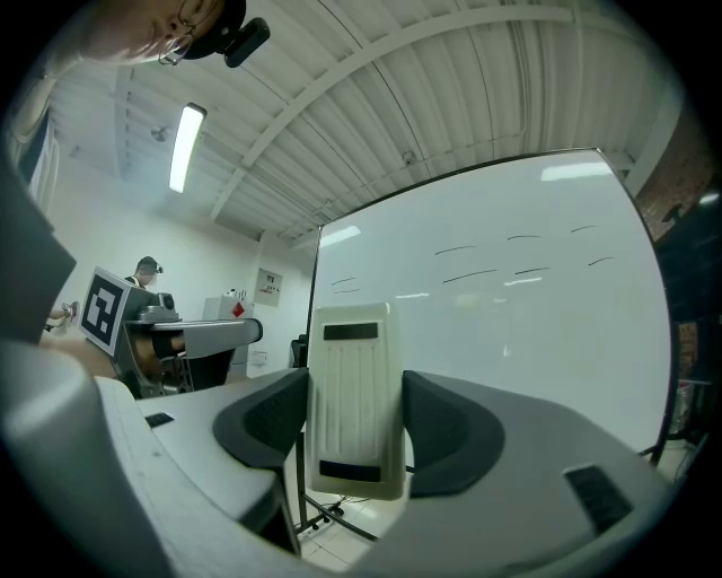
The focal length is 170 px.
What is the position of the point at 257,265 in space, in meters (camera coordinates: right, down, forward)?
(-1.784, -0.384, 2.658)

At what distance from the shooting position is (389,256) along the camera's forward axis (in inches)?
20.57

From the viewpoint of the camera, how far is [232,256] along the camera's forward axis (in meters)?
2.42

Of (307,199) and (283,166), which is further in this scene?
(307,199)

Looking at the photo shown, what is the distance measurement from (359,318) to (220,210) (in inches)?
131.36

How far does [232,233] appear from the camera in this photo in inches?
96.31

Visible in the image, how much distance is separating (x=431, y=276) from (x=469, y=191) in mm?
289

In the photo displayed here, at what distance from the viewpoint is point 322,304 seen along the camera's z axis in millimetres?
644

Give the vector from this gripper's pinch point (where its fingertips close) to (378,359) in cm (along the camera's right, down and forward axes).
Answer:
(1.5, -1.9, -2.9)

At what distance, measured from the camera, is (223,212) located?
2.23 metres

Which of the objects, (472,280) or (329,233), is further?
(329,233)

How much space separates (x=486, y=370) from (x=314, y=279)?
0.67 m

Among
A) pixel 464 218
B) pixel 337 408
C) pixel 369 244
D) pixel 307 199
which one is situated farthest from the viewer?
pixel 307 199

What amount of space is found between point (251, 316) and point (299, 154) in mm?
2121

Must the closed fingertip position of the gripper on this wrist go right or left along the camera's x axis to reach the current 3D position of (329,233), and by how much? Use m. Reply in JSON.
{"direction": "left", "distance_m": 0.136}

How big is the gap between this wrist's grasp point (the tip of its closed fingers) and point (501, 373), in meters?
0.37

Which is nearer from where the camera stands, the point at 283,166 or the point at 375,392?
the point at 375,392

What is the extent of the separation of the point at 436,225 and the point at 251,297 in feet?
9.49

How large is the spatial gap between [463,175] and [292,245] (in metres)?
3.23

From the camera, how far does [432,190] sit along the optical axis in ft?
1.61

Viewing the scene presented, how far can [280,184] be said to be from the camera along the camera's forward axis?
1.82m

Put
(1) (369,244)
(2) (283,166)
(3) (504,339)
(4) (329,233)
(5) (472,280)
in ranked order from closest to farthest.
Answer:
1. (3) (504,339)
2. (5) (472,280)
3. (1) (369,244)
4. (4) (329,233)
5. (2) (283,166)

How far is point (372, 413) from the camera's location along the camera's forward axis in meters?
0.07

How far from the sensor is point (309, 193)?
6.495 ft

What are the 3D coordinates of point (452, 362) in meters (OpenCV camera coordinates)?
(0.208, 0.171, 0.344)

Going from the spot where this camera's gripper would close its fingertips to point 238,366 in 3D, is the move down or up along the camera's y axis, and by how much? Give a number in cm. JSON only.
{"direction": "down", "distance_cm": 97.5}

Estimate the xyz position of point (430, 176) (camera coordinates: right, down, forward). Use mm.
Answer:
(767, -1244, 1630)
